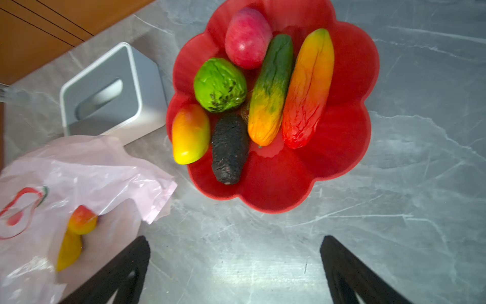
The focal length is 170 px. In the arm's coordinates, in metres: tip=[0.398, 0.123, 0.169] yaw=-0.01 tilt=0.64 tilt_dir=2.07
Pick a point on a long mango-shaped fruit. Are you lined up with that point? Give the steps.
Long mango-shaped fruit: pixel (267, 101)
Spot straight below the gripper: (267, 202)
Error right in the picture: about 0.002 m
Error up in the picture: about 0.109 m
Picture right, in the arm's axes = (cos(yaw), sin(yaw)) = (cos(-0.01), sin(-0.01)) = (1.000, -0.010)
Picture up, in the arm's axes = (-sin(yaw), cos(yaw)) = (0.010, 1.000)
Move = error right * picture right + error up * picture up = 0.002 * (1.000, -0.010) + 0.109 * (0.010, 1.000) = (0.003, 0.109) m
Target = tip + move = (0.398, 0.123) + (0.003, 0.109) = (0.401, 0.232) m
Length of the move = sqrt(0.003^2 + 0.109^2) = 0.109 m
Lined up (within 0.02 m)? 0.109 >= 0.02, so no
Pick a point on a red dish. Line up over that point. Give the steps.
Red dish: pixel (282, 171)
Spot straight below the gripper: (267, 202)
Error right in the picture: about 0.015 m
Error up in the picture: about 0.031 m
Picture right, in the arm's axes = (cos(yaw), sin(yaw)) = (cos(-0.01), sin(-0.01)) = (1.000, -0.010)
Picture up, in the arm's axes = (-sin(yaw), cos(yaw)) = (0.010, 1.000)
Move = error right * picture right + error up * picture up = 0.015 * (1.000, -0.010) + 0.031 * (0.010, 1.000) = (0.015, 0.031) m
Target = tip + move = (0.398, 0.123) + (0.015, 0.031) = (0.413, 0.154) m
Length of the move = sqrt(0.015^2 + 0.031^2) = 0.034 m
Lined up before moving (within 0.02 m)? 0.034 >= 0.02, so no
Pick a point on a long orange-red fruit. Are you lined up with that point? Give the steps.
Long orange-red fruit: pixel (309, 87)
Spot straight below the gripper: (267, 202)
Error right in the picture: about 0.048 m
Error up in the picture: about 0.118 m
Picture right, in the arm's axes = (cos(yaw), sin(yaw)) = (cos(-0.01), sin(-0.01)) = (1.000, -0.010)
Picture up, in the arm's axes = (-sin(yaw), cos(yaw)) = (0.010, 1.000)
Move = error right * picture right + error up * picture up = 0.048 * (1.000, -0.010) + 0.118 * (0.010, 1.000) = (0.049, 0.118) m
Target = tip + move = (0.398, 0.123) + (0.049, 0.118) = (0.447, 0.241) m
Length of the move = sqrt(0.049^2 + 0.118^2) = 0.128 m
Lined up (within 0.02 m)? 0.128 >= 0.02, so no
